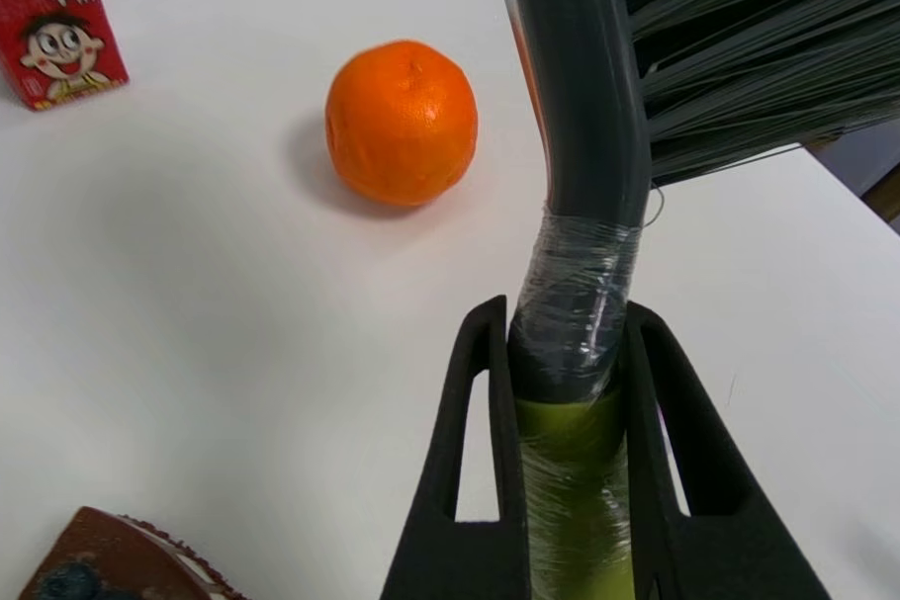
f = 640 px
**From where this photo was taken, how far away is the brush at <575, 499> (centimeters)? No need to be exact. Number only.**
11

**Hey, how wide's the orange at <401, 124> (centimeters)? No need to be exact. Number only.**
7

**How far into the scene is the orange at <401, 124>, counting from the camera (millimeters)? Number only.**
279

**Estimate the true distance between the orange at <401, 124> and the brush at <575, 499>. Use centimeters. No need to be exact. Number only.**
22

